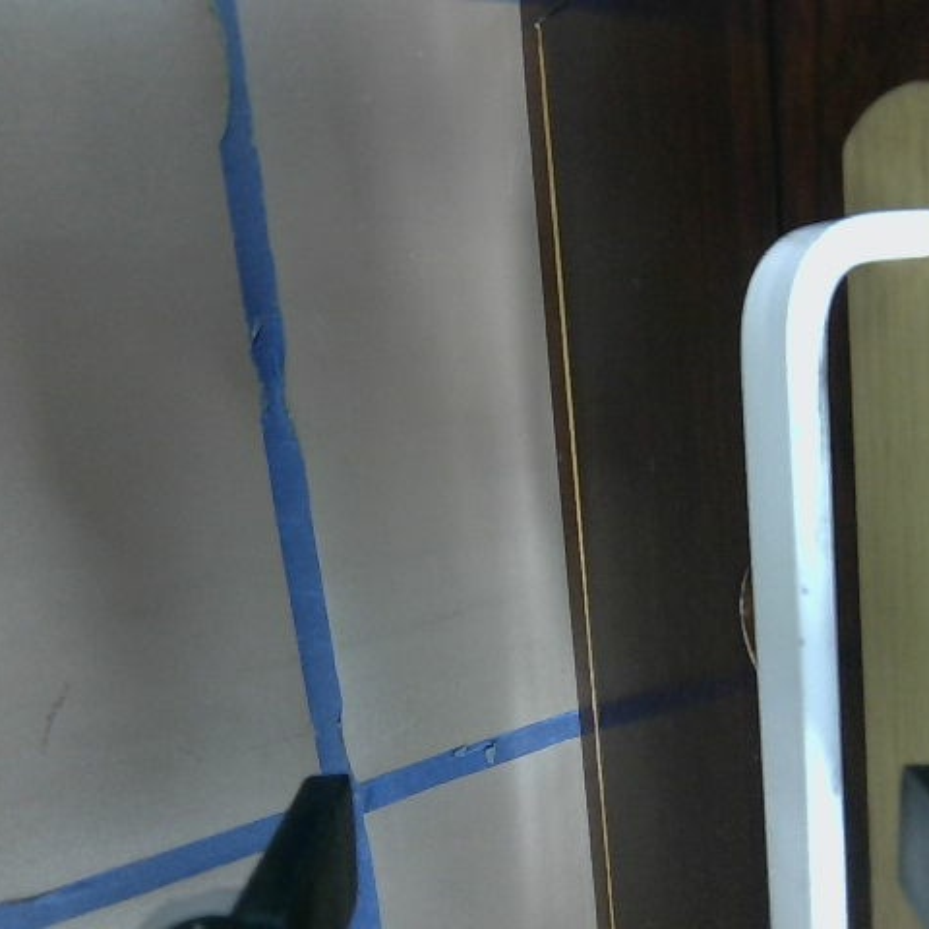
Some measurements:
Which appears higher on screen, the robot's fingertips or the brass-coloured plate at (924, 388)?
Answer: the brass-coloured plate at (924, 388)
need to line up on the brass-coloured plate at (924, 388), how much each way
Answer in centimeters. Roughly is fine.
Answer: 5 right, 7 up
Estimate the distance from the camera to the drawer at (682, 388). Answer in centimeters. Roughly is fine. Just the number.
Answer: 23
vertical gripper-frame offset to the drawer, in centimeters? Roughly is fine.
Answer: 7 up
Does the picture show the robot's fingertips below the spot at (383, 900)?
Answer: no
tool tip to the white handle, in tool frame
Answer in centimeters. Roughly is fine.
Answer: 3 right, 4 up, 1 back
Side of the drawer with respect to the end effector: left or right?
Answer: right
